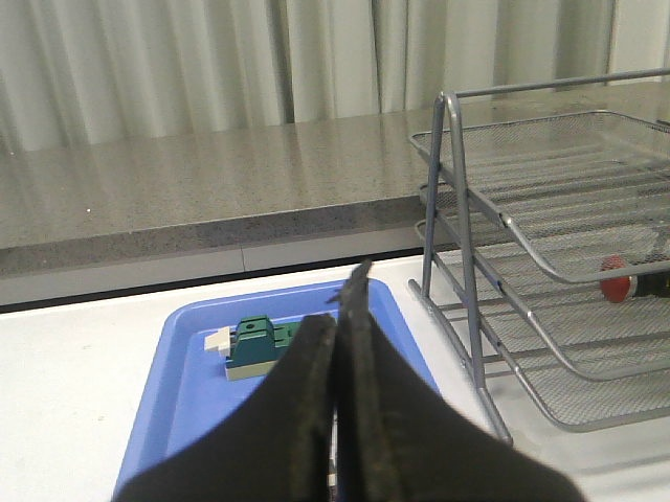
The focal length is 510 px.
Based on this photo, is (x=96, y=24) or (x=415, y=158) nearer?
(x=415, y=158)

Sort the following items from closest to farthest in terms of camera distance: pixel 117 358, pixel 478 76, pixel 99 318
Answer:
pixel 117 358
pixel 99 318
pixel 478 76

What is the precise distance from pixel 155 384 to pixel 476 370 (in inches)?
11.83

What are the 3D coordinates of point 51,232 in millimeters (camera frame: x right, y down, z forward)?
(-384, 7, 700)

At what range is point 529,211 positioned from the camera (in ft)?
1.62

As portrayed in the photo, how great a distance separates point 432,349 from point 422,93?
852mm

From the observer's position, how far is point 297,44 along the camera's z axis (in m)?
1.18

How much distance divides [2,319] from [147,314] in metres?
0.20

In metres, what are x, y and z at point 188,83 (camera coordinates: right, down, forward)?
(-0.339, -0.334, 1.190)

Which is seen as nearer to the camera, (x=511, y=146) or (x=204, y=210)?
(x=511, y=146)

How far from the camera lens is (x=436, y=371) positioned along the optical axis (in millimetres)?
517

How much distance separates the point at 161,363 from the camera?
521mm

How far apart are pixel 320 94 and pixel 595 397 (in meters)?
0.97

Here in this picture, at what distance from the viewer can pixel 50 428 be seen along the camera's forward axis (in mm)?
491

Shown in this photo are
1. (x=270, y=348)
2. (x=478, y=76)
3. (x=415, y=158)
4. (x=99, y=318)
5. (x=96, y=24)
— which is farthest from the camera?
(x=478, y=76)

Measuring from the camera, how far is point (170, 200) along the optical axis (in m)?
0.79

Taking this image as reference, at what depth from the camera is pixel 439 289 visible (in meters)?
0.65

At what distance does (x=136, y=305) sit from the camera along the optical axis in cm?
68.8

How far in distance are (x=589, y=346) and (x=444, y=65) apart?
944 millimetres

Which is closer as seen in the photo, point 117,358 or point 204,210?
point 117,358

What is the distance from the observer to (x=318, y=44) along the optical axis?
1204 millimetres

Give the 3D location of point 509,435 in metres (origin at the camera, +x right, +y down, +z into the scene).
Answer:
(0.142, 0.171, 0.424)

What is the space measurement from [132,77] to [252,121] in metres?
0.28
